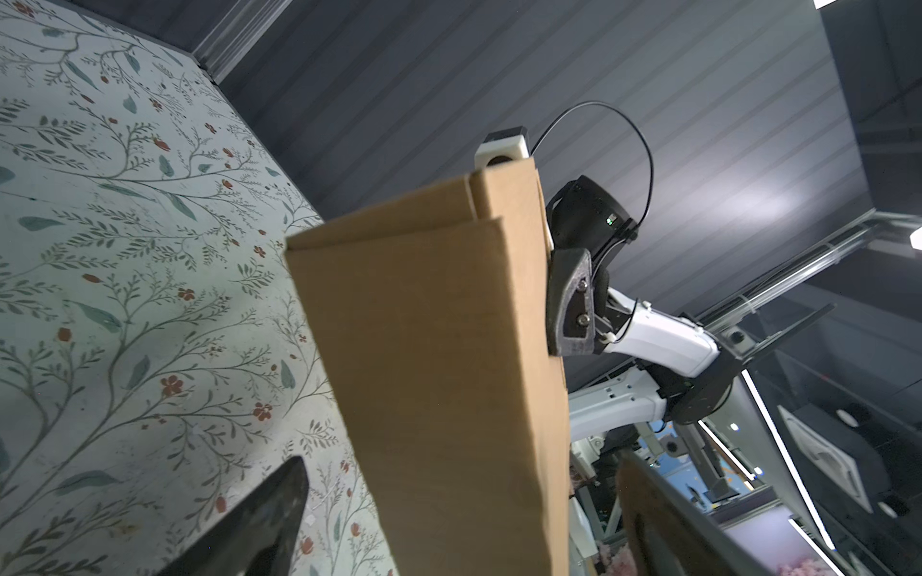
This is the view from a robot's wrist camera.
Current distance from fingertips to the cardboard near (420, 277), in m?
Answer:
About 0.060m from the cardboard near (420, 277).
